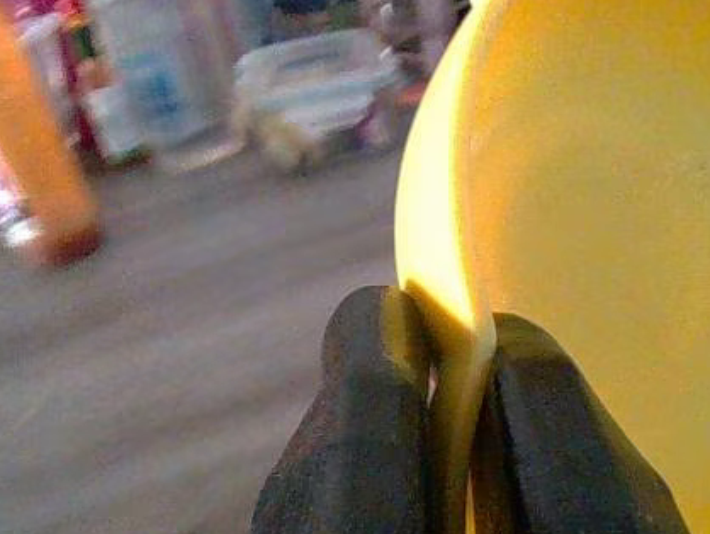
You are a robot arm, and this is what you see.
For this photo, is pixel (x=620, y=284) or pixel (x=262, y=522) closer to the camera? pixel (x=262, y=522)
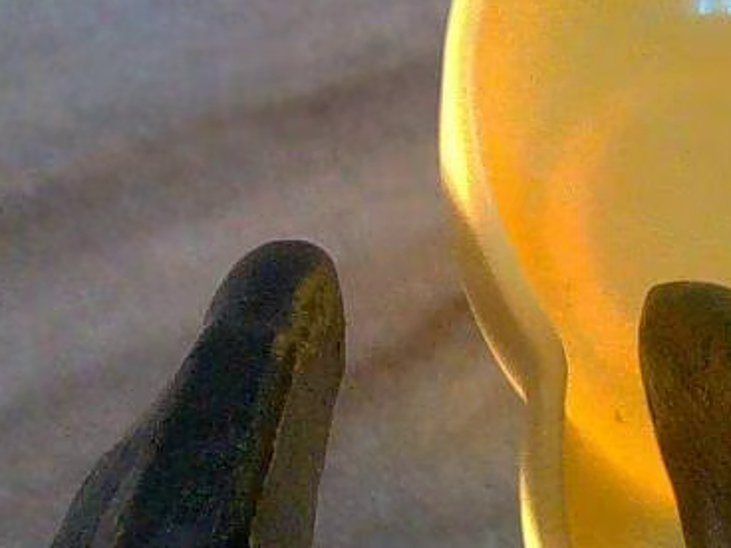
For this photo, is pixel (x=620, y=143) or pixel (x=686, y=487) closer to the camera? pixel (x=686, y=487)
